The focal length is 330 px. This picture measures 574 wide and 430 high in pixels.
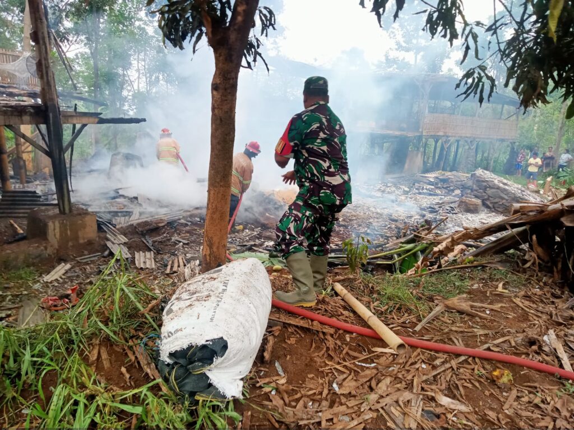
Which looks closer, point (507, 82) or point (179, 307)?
point (179, 307)

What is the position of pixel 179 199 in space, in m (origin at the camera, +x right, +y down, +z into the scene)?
(-3.18, -0.47, 9.83)

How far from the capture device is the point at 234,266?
7.82 feet

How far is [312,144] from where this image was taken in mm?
2943

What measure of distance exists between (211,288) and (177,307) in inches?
8.7

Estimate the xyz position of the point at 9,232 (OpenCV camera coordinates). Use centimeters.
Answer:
(-515, 32, 618)

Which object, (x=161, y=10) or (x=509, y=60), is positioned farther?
(x=509, y=60)

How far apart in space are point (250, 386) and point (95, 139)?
18.3 m

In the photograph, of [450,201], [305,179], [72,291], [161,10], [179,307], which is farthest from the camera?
[450,201]

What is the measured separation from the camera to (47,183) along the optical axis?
10.9m

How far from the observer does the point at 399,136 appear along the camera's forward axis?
2062 centimetres

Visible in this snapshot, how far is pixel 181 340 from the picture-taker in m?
1.69

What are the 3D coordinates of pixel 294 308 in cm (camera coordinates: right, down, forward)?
(6, 78, 277)

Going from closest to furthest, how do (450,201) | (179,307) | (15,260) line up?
(179,307), (15,260), (450,201)

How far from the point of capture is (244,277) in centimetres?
223

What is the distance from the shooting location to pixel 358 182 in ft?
64.2

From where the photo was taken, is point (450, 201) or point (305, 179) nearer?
point (305, 179)

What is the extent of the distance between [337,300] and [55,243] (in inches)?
187

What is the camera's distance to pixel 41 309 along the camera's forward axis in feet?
11.6

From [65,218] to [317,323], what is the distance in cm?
479

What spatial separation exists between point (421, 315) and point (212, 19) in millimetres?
2910

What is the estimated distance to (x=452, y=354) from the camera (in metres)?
2.44

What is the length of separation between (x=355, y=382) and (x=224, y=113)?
2.09m
